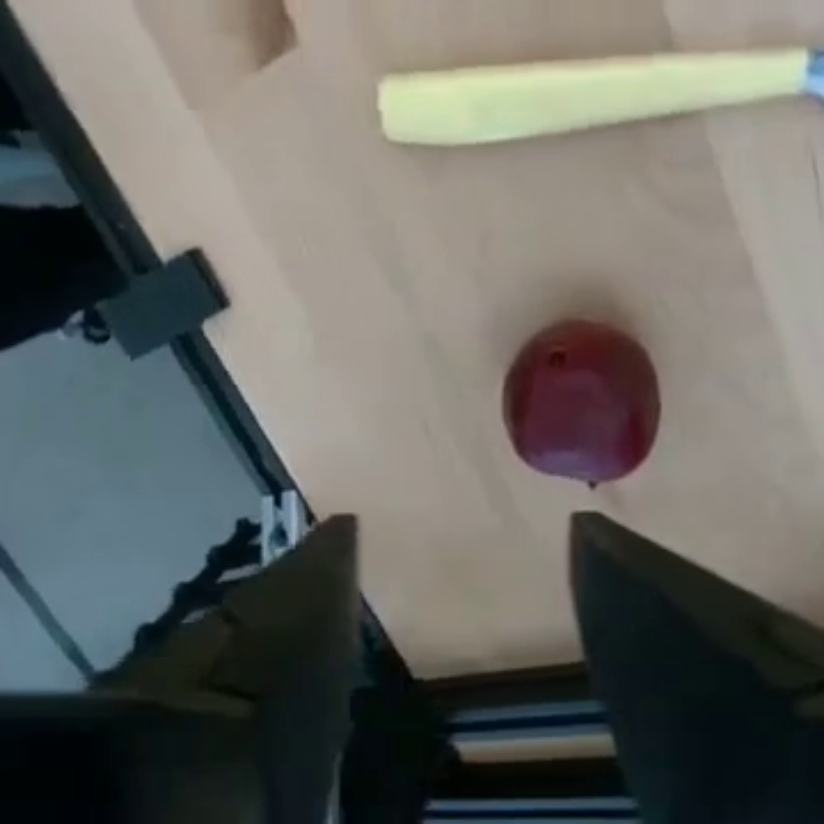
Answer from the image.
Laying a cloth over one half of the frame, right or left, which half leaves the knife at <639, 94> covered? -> right
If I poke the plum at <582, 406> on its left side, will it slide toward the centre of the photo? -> no
